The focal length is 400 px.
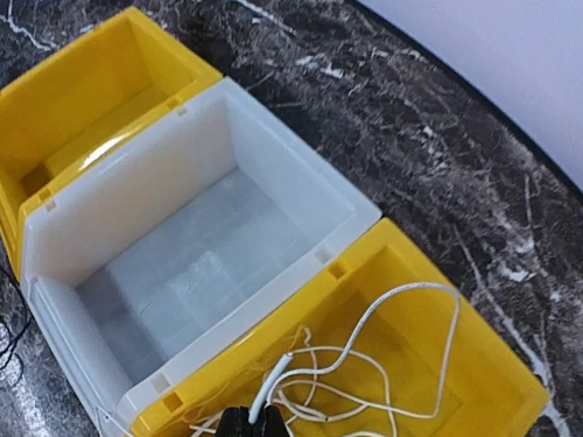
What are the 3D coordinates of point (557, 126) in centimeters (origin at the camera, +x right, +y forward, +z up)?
(23.9, 29.6, 8.0)

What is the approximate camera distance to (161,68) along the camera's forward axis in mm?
274

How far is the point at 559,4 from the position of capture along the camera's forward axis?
229 millimetres

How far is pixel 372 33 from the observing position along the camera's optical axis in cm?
35.7

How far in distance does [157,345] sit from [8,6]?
53.3 cm

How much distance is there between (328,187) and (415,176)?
123 mm

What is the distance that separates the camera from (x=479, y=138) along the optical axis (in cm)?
30.3

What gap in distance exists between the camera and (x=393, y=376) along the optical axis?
0.22 metres

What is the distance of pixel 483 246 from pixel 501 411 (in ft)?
0.43

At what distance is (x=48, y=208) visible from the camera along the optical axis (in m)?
0.18

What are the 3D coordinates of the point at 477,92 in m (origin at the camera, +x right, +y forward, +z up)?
(0.180, 0.343, 0.119)

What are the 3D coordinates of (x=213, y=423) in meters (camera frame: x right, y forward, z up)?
(-0.037, 0.180, -0.103)

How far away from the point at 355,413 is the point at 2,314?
0.25m

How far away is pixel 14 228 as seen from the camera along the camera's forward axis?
0.702 ft

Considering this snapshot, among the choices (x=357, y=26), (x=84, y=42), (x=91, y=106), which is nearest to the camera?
(x=84, y=42)

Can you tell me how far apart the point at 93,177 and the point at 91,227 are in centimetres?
3.7

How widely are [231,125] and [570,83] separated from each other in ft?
0.90

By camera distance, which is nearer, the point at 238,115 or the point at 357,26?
the point at 238,115

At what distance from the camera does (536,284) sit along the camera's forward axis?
0.817 feet

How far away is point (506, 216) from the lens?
27.2 centimetres

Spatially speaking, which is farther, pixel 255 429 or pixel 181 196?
pixel 181 196

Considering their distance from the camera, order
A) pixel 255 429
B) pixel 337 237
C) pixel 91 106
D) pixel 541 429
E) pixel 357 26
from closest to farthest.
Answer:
pixel 255 429, pixel 337 237, pixel 541 429, pixel 91 106, pixel 357 26

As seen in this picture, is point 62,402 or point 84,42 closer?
point 62,402
